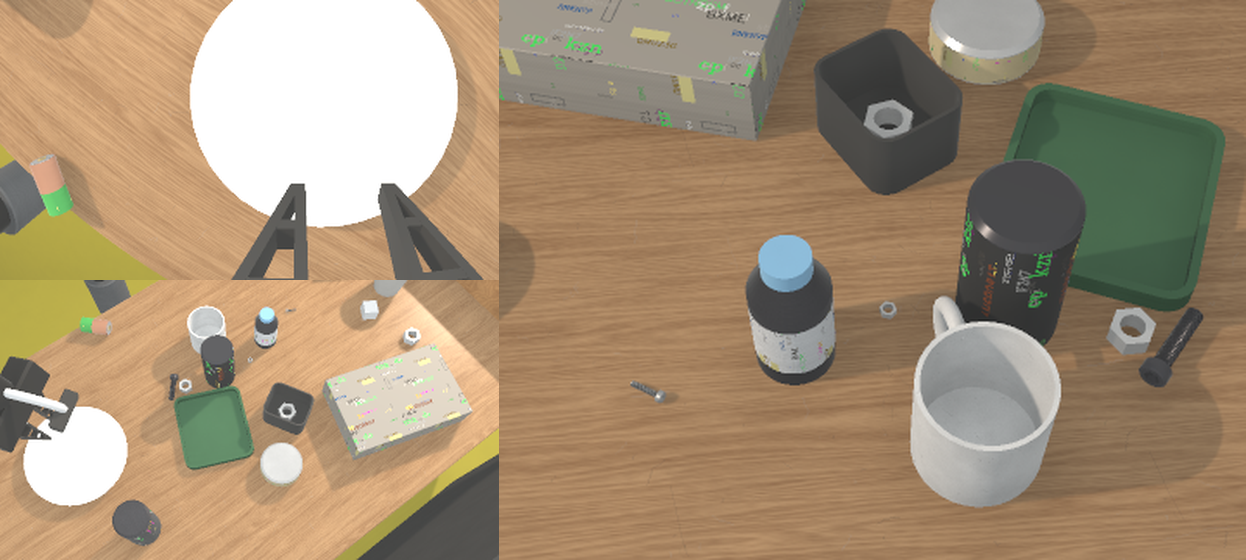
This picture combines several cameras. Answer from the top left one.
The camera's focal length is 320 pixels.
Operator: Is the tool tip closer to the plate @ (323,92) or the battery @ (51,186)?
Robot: The plate.
